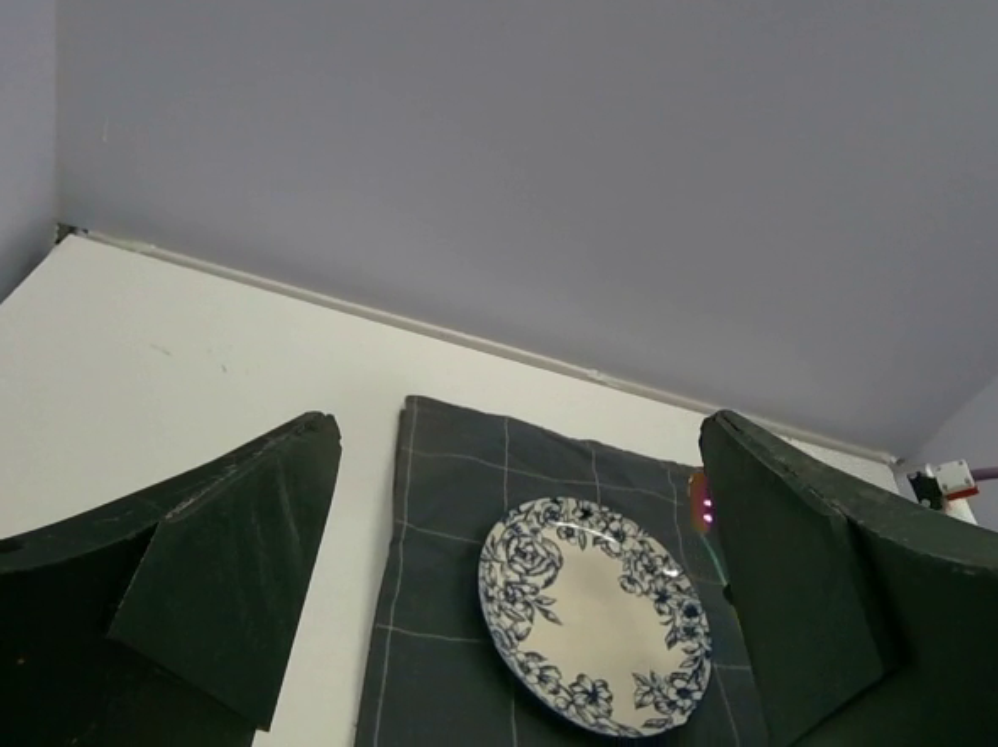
For alignment with the plate seen at (594, 637), the direction of travel is right.
Measured along the approach axis, the fingertips are short of the plate seen at (594, 637) by 7 centimeters.
